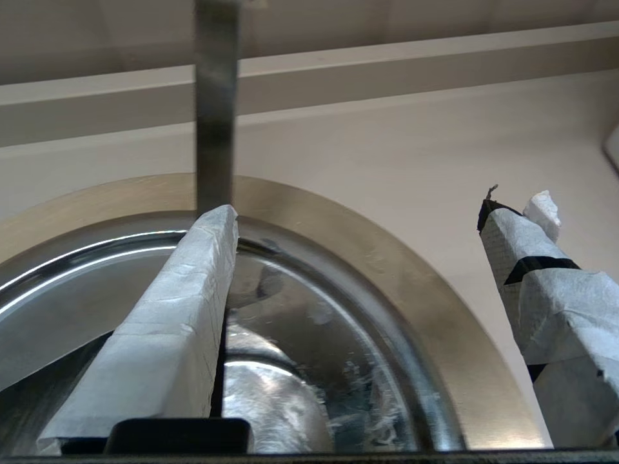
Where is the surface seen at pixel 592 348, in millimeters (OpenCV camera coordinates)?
(49, 20, 70)

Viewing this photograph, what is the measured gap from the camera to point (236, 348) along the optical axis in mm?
184

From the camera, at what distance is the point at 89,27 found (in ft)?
0.72

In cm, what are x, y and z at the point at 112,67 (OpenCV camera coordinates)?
(-11.2, -9.3, 23.9)

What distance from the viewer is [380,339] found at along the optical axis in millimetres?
187

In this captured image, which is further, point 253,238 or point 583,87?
point 583,87

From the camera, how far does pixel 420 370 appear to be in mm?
180

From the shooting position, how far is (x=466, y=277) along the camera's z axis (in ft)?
0.68

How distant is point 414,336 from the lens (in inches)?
7.36

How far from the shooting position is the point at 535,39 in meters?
0.26

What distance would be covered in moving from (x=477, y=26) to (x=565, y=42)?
5.6 centimetres

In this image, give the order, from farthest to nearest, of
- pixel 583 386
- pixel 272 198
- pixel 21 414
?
1. pixel 272 198
2. pixel 21 414
3. pixel 583 386

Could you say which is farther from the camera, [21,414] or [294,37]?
[294,37]

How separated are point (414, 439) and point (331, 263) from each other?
0.08 meters

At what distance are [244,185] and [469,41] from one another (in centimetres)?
16.4

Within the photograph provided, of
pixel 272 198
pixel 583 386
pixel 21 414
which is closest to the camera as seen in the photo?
pixel 583 386

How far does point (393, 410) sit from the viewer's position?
0.564ft

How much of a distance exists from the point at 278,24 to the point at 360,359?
0.620 ft

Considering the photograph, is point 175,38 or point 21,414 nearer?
point 21,414

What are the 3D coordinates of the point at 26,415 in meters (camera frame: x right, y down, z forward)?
(-0.113, 0.073, 0.168)

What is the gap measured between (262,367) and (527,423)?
0.12m

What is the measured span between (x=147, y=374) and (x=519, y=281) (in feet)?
0.27

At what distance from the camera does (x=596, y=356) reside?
0.223 ft
